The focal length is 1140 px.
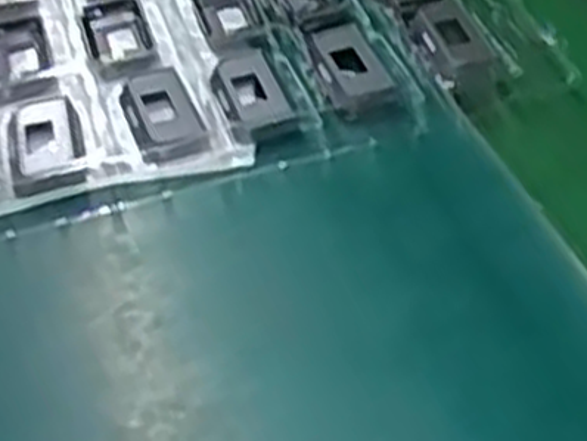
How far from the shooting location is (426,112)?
0.606 meters

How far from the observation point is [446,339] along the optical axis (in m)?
0.481

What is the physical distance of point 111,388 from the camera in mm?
485

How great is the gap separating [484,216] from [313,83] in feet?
0.442

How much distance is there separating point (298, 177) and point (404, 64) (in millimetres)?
97

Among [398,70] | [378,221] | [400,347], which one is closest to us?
[400,347]

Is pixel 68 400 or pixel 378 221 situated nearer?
pixel 68 400

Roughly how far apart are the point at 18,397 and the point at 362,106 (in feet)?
0.757

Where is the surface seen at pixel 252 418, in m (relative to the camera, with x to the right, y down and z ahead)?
(-0.016, 0.079, 0.463)

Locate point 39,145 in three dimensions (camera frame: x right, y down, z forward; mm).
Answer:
(-130, -39, 605)

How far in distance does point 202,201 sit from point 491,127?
0.158 metres

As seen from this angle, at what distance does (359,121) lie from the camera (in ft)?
1.974

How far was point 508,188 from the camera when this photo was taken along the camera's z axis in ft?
1.783

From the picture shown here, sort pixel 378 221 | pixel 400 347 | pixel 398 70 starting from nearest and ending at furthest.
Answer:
1. pixel 400 347
2. pixel 378 221
3. pixel 398 70

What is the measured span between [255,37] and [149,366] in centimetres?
23.6

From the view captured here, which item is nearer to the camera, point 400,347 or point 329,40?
point 400,347

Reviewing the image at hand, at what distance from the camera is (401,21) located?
0.660 metres

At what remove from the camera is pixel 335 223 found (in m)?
0.548

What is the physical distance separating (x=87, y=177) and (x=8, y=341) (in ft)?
0.323

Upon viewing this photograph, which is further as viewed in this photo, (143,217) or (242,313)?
(143,217)

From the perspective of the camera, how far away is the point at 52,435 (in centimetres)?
48.0

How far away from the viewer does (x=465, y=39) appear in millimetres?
636

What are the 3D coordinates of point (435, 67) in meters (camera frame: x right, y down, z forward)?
(0.078, -0.084, 0.621)
